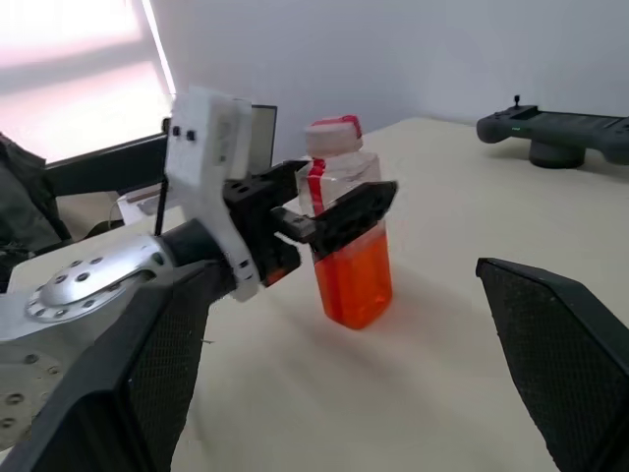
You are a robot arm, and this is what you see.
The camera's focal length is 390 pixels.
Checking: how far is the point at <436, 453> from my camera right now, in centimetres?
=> about 21.1 centimetres
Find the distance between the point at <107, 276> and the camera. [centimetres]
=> about 19.9 centimetres
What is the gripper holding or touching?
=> The dark jaws at the photo's edge aren't holding anything.
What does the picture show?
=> A robot arm with a black gripper is at a clear bottle of orange-red liquid on a pale table, with another gripper's dark jaws in the foreground.
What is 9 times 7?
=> 63
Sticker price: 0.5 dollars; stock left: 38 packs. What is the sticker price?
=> 0.5 dollars
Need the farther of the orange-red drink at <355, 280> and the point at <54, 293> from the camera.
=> the orange-red drink at <355, 280>
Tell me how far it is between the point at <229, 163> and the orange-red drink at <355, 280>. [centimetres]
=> about 13.8 centimetres
